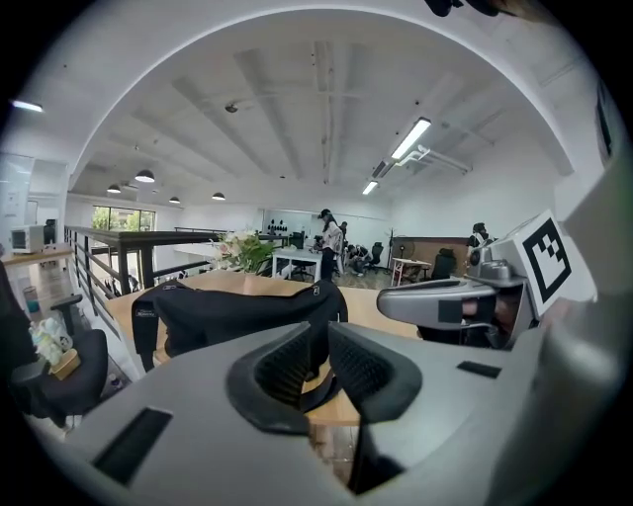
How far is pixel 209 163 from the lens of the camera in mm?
4126

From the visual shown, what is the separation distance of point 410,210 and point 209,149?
6675mm

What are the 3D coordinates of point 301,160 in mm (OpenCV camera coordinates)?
(-522, -2978, 4441)

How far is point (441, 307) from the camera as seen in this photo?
9.1 cm

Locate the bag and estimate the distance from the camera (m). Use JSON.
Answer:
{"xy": [226, 310], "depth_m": 0.251}

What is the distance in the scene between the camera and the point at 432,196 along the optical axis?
127.60 inches

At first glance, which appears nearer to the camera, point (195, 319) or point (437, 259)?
point (195, 319)

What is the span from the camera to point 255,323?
0.859 feet

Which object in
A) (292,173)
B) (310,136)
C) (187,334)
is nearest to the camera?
(187,334)

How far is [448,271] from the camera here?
250.3 centimetres

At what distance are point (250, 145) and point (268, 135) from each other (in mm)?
829

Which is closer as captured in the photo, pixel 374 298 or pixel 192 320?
pixel 192 320

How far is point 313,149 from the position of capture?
3.740 metres

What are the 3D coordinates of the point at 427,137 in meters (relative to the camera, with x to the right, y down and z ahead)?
(2.129, -2.188, 2.058)

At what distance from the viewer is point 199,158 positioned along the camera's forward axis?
3.734 m

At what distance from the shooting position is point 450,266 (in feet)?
8.160

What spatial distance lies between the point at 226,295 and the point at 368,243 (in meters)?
5.473

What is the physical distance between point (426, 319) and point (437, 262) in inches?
148.55
